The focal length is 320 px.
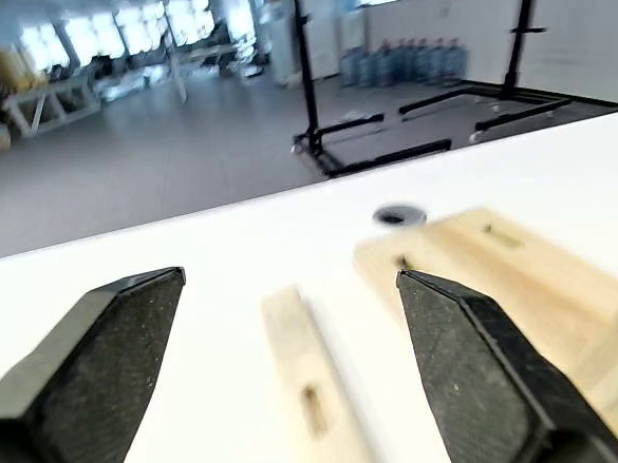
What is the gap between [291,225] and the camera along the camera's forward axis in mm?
391

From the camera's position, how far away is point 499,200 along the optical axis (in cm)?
37.3

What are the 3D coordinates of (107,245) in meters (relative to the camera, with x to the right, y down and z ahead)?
(-0.261, 0.018, 0.407)

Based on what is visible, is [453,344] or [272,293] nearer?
[453,344]

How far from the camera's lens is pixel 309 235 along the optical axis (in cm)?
36.6

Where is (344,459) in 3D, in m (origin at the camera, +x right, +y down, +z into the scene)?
(0.020, 0.124, 0.169)

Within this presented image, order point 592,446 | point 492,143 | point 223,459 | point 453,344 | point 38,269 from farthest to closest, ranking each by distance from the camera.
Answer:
point 492,143 → point 38,269 → point 223,459 → point 453,344 → point 592,446

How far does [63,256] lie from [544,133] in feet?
2.295

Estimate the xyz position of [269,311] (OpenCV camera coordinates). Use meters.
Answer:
(-0.034, 0.070, 0.272)

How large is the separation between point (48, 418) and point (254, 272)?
0.912ft

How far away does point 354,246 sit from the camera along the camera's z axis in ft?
1.109

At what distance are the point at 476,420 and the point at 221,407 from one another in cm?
19.0

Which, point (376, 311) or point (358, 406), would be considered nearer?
point (358, 406)

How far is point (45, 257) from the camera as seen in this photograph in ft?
1.313

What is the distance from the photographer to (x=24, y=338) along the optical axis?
0.288m

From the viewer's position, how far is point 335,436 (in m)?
0.179

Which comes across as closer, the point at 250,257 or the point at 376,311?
the point at 376,311

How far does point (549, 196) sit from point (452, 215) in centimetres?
11.1

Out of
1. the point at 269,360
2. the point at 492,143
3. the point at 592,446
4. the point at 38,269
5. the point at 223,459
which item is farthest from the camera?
the point at 492,143

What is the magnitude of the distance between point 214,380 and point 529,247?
11.25 inches

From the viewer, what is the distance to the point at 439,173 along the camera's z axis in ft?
1.463

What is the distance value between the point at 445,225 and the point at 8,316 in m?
0.466

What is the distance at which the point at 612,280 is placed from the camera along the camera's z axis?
0.222 m
